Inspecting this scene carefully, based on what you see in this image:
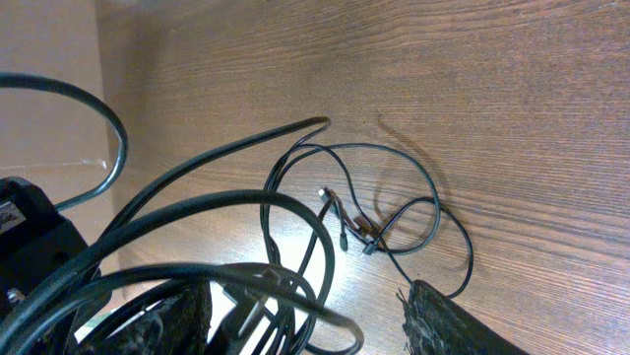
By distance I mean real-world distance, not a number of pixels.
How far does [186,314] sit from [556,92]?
0.897ft

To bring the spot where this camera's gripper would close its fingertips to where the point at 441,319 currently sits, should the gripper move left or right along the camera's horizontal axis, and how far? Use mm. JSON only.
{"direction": "right", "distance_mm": 29}

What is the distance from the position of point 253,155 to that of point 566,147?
0.35m

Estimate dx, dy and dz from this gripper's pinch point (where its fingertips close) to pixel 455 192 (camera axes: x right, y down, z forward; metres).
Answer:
(0.127, -0.021, 0.187)

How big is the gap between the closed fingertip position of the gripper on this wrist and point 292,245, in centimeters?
33.4

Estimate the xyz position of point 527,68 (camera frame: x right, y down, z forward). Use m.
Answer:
(0.162, -0.081, 0.239)

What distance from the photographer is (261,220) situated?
442 millimetres

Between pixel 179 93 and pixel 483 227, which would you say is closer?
pixel 483 227

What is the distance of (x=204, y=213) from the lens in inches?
22.02

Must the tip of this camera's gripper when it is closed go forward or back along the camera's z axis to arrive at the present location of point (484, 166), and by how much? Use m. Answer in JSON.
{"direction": "forward", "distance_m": 0.170}

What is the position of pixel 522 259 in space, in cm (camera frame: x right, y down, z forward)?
(16.9, 6.7, 25.4)

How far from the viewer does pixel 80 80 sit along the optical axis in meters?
0.78

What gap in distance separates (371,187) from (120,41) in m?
0.70

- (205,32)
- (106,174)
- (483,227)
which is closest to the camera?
(483,227)

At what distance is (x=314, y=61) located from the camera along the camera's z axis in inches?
14.44

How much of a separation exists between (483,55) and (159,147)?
1.936 feet

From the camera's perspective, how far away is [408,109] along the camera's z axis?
0.30m

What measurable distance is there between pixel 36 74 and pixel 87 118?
5.14 inches

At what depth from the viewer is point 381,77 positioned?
0.32 metres

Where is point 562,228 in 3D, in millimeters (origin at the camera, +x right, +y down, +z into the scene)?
(186, 38, 235)

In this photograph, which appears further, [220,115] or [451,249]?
[220,115]

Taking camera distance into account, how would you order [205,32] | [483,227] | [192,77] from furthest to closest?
[192,77]
[205,32]
[483,227]

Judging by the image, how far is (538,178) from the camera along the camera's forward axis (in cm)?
24.1

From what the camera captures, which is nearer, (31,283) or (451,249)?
(31,283)

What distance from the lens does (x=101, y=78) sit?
81.1cm

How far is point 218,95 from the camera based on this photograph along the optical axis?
49.5 centimetres

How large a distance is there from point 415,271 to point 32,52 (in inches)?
35.63
